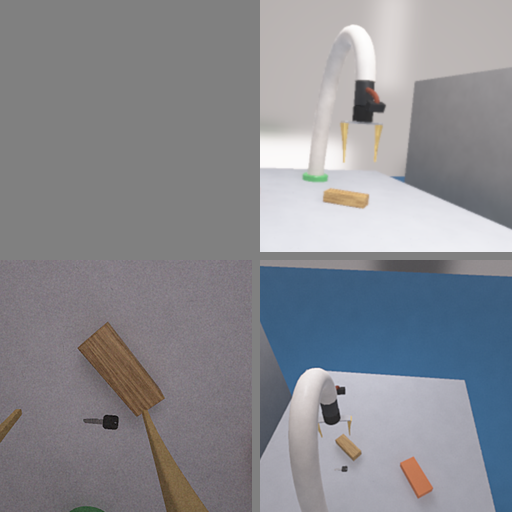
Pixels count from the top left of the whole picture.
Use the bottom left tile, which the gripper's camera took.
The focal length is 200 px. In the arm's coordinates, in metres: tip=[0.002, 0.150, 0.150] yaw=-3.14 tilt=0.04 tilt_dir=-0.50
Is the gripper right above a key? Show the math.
Key: at (105, 422)
Spot straight below the gripper: (96, 370)
Gap right in the image ≈ 0.014 m
Gap up in the image ≈ -0.079 m
Image right, in the arm's axes = (cos(yaw), sin(yaw)) = (cos(-3.14), sin(-3.14)) = (-1.000, -0.002)
Image up, in the arm's axes = (-sin(yaw), cos(yaw)) = (0.002, -1.000)
Move = gap right × image right + gap up × image up = 0.014 × (-1.000, -0.002) + (-0.079) × (0.002, -1.000) = (-0.014, 0.079) m
Target = tip + move = (0.002, 0.150) + (-0.014, 0.079) = (-0.012, 0.229) m
Length of the move = √((-0.014)² + 0.079²) = 0.080 m
Lined up (within 0.02 m)? 0.080 ≥ 0.02, so no
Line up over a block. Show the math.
Block: at (121, 369)
Spot straight below the gripper: (96, 370)
Gap right in the image ≈ 0.034 m
Gap up in the image ≈ 0.012 m
Image right, in the arm's axes = (cos(yaw), sin(yaw)) = (cos(-3.14), sin(-3.14)) = (-1.000, -0.002)
Image up, in the arm's axes = (-sin(yaw), cos(yaw)) = (0.002, -1.000)
Move = gap right × image right + gap up × image up = 0.034 × (-1.000, -0.002) + 0.012 × (0.002, -1.000) = (-0.034, -0.012) m
Target = tip + move = (0.002, 0.150) + (-0.034, -0.012) = (-0.032, 0.138) m
Length of the move = √((-0.034)² + (-0.012)²) = 0.036 m
Already lined up (within 0.02 m)? 0.036 ≥ 0.02, so no
